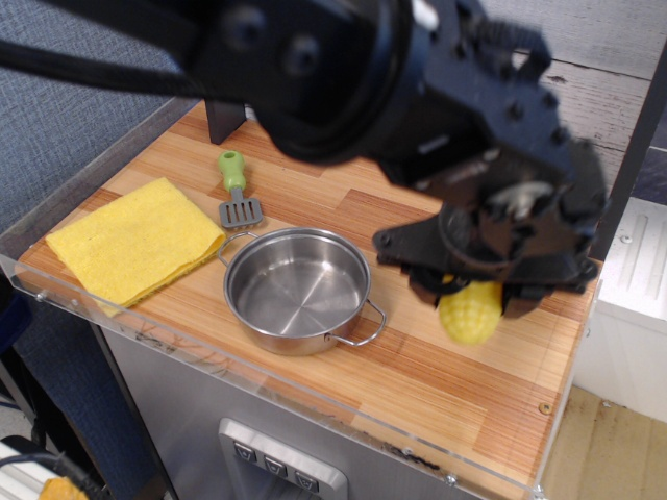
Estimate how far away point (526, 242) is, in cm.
21.7
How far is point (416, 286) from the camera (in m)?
0.317
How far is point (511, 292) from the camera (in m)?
0.310
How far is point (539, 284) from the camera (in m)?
0.302
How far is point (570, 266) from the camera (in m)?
0.289
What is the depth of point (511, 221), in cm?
19.1
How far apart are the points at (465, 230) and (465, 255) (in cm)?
1.0
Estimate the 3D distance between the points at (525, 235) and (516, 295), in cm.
8.9
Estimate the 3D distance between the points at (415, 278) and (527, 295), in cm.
5.4
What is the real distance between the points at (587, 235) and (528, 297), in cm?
8.8
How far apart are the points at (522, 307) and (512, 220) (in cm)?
13.6
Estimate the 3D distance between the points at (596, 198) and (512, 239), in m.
0.035
